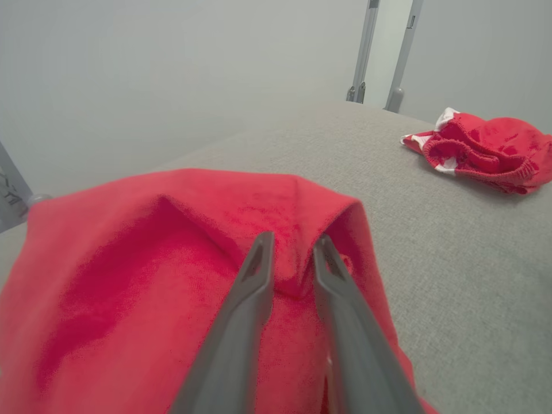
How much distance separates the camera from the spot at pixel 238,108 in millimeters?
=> I'd estimate 730 mm.
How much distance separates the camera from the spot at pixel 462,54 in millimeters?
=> I'd estimate 784 mm.
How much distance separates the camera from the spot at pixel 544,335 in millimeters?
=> I'd estimate 181 mm.
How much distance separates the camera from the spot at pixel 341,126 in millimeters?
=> I'd estimate 432 mm.
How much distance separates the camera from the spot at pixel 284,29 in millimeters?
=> I'd estimate 696 mm.
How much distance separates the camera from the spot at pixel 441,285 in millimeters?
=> I'd estimate 205 mm.
